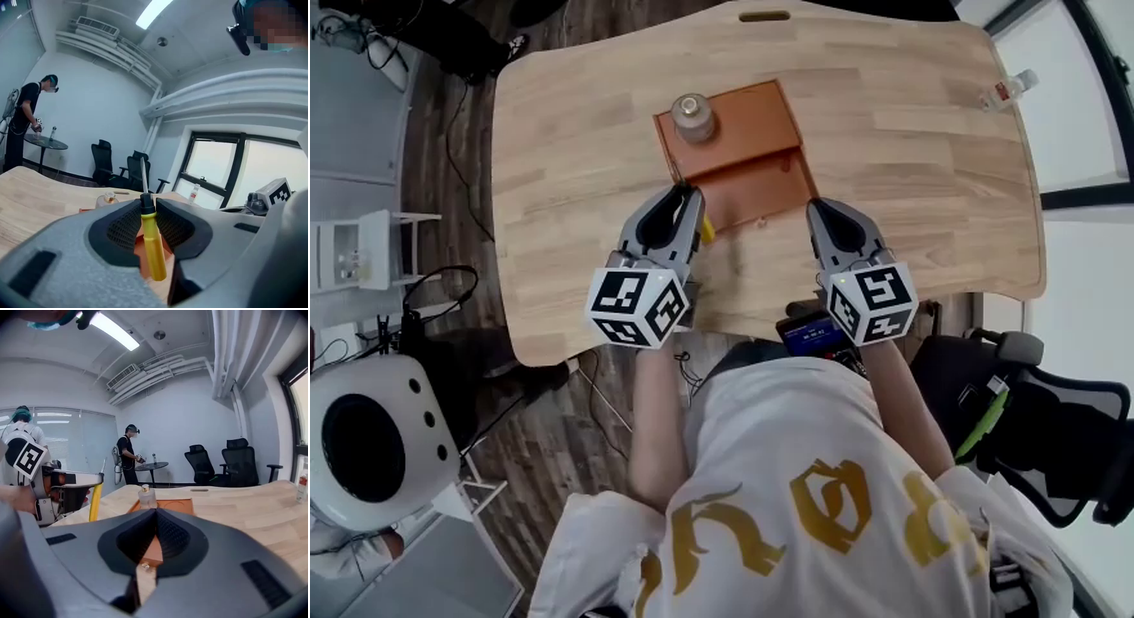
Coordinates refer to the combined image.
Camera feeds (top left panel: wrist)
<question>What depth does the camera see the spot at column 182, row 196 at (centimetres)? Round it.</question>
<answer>roughly 93 centimetres</answer>
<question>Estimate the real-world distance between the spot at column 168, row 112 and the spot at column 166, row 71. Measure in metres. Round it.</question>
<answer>roughly 1.12 metres</answer>
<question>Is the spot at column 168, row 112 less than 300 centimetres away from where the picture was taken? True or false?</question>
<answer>true</answer>
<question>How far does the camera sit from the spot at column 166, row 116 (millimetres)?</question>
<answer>roughly 2057 millimetres</answer>
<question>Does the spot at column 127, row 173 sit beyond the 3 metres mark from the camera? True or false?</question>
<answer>false</answer>
